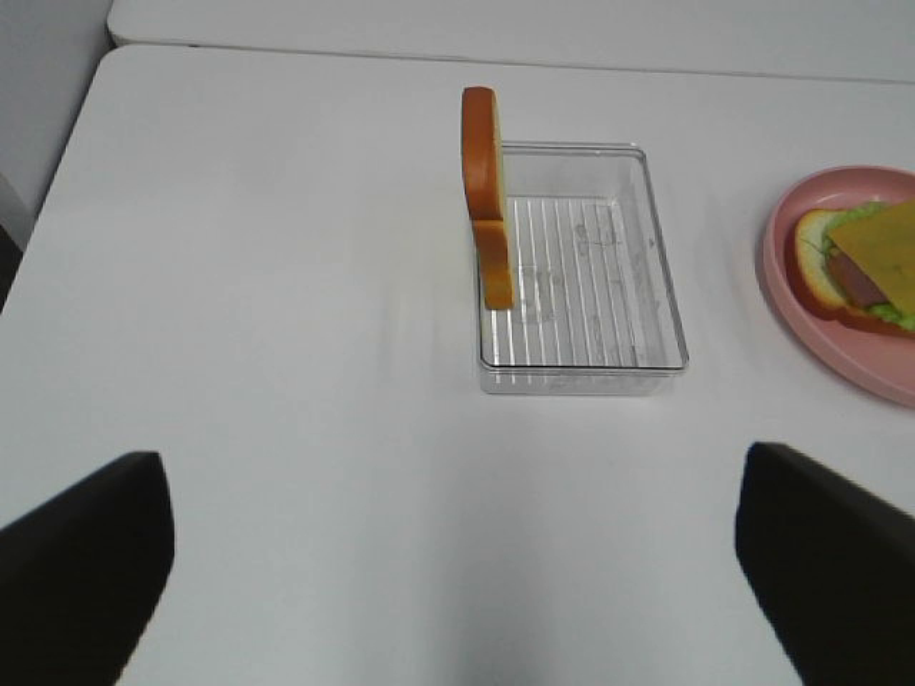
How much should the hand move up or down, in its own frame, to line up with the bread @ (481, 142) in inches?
0.6 inches up
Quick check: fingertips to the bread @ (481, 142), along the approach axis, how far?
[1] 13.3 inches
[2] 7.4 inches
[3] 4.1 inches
[1] 13.3 inches
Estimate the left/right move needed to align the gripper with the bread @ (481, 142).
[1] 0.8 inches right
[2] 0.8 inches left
[1] 0.8 inches right
